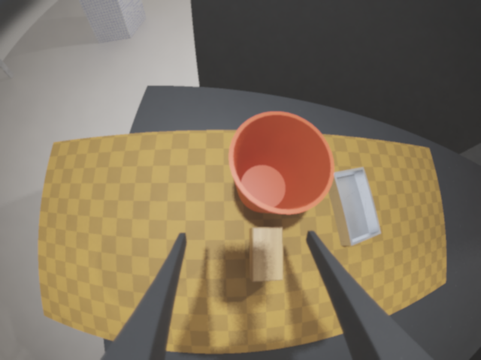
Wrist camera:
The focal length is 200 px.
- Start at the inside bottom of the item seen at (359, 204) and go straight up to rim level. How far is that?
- 1.9 cm.
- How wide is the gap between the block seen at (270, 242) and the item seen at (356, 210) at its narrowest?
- 7.3 cm.
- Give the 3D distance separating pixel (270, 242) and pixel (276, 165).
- 8.3 cm.
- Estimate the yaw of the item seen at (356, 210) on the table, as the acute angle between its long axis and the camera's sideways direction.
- 79°.
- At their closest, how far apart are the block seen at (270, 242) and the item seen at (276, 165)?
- 1.3 cm.
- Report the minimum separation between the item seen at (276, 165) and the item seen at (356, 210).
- 4.7 cm.
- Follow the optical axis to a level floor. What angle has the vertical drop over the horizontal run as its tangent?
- 73°.
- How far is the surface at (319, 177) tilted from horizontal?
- 82°.
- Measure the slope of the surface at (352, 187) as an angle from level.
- 0°.
